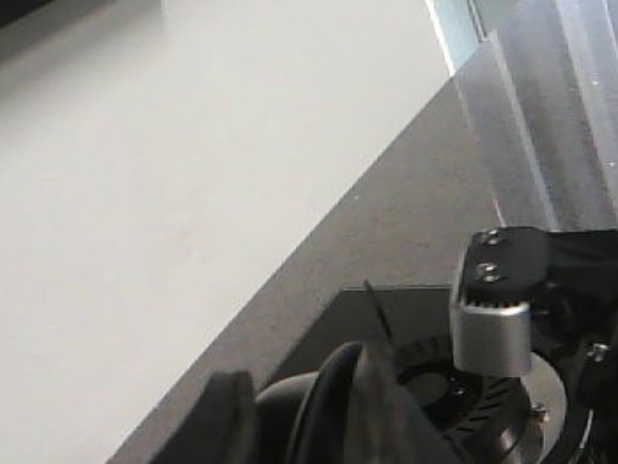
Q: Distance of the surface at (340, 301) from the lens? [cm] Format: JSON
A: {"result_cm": 72.5}
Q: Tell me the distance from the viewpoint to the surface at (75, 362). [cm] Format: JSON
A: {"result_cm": 64.7}
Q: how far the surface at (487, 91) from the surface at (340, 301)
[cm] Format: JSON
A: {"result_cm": 41.7}
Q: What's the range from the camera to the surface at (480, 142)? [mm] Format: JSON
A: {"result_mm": 907}
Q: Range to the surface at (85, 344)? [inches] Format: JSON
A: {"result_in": 25.8}
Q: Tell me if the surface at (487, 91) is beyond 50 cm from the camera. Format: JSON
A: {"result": true}
